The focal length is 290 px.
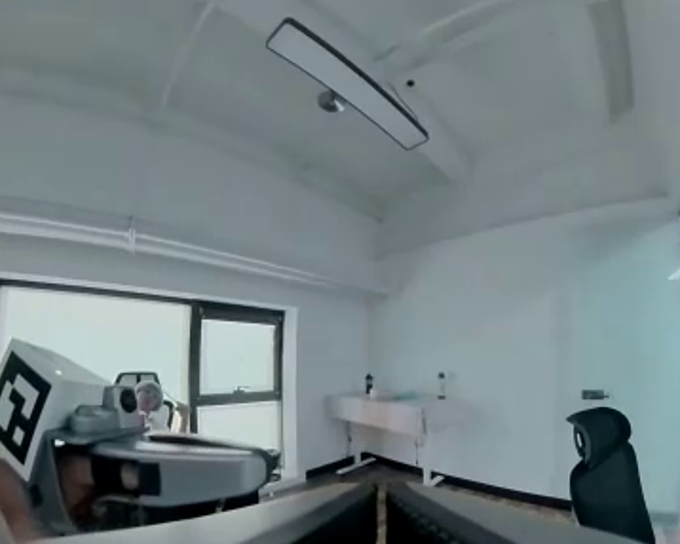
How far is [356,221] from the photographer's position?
356.8 centimetres

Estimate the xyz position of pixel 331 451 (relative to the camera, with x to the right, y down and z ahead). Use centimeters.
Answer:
(-15.5, 198.6, 280.3)

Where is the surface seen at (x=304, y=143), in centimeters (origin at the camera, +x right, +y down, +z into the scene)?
(-36.1, -127.2, 288.3)

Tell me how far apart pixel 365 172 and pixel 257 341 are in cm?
218.8

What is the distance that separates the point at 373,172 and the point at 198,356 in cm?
262.1

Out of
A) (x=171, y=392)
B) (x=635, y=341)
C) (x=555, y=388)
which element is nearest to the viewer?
(x=635, y=341)

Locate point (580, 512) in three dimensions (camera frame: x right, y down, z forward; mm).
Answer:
(639, 615, 418)

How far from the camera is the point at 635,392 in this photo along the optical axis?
4.138 feet

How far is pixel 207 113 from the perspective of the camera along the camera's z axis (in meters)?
2.455

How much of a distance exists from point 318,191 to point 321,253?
2.362ft

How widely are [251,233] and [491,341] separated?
2.379 m

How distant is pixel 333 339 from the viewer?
3175 millimetres

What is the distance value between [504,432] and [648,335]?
1439 mm

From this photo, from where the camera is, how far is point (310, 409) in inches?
109.60

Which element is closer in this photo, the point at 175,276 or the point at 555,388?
the point at 555,388

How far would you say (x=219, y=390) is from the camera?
258.1 cm

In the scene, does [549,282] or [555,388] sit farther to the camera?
[549,282]

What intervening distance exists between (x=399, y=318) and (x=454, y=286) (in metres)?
0.759

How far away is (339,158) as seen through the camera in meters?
3.085

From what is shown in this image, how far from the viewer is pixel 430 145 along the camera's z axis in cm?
261.5

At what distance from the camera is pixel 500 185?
102.97 inches

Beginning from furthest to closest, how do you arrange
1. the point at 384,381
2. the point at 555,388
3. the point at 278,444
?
1. the point at 384,381
2. the point at 278,444
3. the point at 555,388

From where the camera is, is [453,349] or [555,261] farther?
[453,349]
